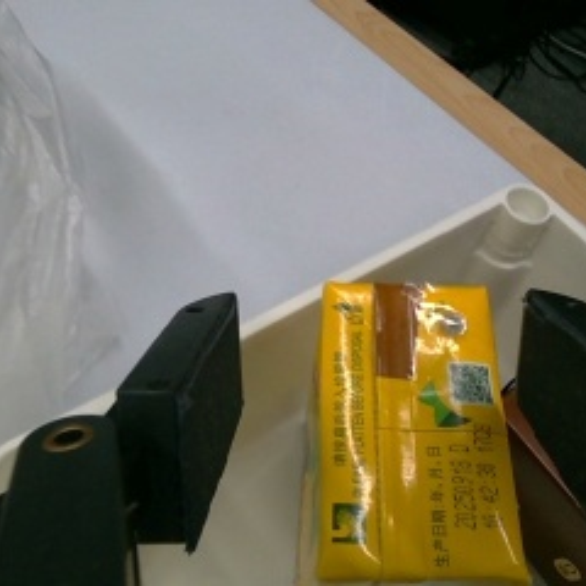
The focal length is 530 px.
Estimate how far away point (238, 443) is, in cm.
20.0
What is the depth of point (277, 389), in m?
0.185
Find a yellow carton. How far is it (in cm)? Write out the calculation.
Location: (411, 494)
Endpoints: (311, 433), (504, 433)
Span in pixels = 504 - 311 = 193 px
Real span ~ 4.0 cm
Depth = focal length * real span / span in pixels = 530 * 4.0 / 193 = 11.0 cm
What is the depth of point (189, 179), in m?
0.284
